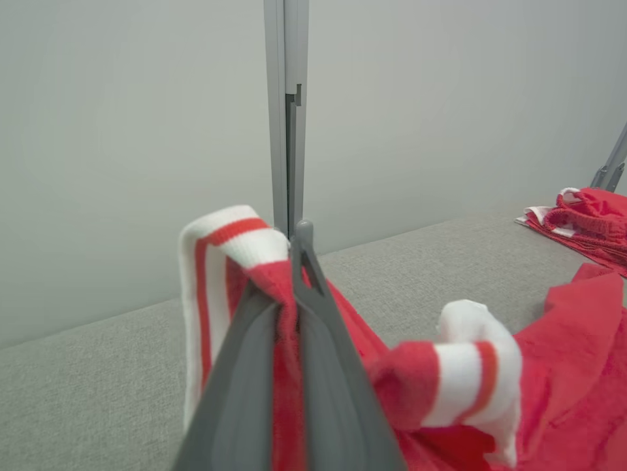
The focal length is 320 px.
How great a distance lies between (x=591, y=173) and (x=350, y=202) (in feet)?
2.770

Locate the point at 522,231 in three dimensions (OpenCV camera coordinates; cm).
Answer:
(25.5, -0.5, 40.3)

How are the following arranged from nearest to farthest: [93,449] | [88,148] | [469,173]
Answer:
[93,449] → [88,148] → [469,173]

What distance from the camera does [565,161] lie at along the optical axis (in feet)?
2.991

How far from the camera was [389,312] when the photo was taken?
281mm

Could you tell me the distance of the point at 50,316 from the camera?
1.721ft

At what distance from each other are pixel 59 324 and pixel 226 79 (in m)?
0.511

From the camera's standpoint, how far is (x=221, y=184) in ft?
1.758

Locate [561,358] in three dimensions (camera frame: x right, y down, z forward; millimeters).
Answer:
(169, 84, 225)

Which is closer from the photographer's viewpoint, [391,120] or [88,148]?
[88,148]

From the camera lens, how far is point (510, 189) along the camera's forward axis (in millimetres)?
876

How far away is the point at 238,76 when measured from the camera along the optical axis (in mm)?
462

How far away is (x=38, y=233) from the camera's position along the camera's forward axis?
0.454 m

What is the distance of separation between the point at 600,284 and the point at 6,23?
65.3cm

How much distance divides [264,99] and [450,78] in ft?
1.211

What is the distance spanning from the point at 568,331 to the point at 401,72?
490 mm

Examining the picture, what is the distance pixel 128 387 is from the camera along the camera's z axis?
219mm

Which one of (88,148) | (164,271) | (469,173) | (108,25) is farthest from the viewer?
(469,173)

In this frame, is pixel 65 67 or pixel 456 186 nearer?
pixel 65 67

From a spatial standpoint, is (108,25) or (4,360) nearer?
(4,360)

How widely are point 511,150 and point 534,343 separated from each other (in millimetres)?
705

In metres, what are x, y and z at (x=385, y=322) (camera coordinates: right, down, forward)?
(0.059, 0.072, 0.271)

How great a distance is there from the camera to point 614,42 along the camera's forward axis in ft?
2.428
